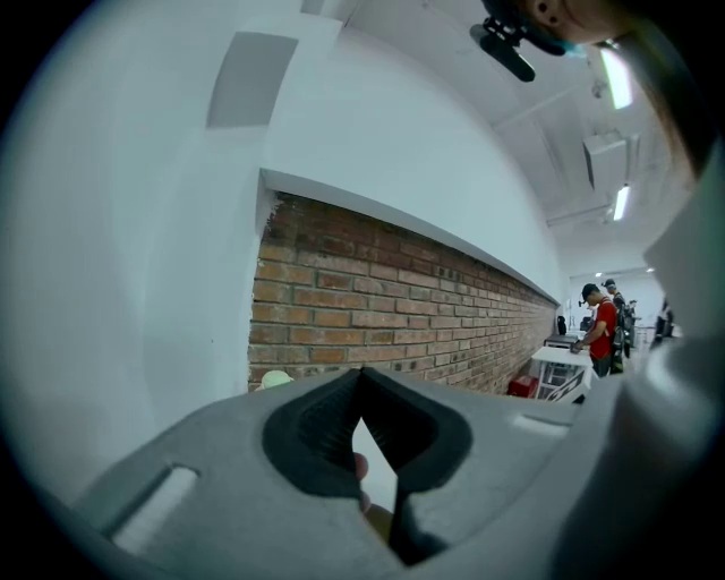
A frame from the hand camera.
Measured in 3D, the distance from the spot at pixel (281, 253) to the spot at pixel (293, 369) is 344 mm.
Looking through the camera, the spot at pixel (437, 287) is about 735 mm away.
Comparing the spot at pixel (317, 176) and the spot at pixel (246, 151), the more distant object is the spot at pixel (317, 176).
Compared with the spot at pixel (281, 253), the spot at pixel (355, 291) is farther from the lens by 95 mm.
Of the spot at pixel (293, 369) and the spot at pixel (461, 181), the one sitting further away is the spot at pixel (461, 181).
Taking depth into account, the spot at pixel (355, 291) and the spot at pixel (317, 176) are 353 mm apart.
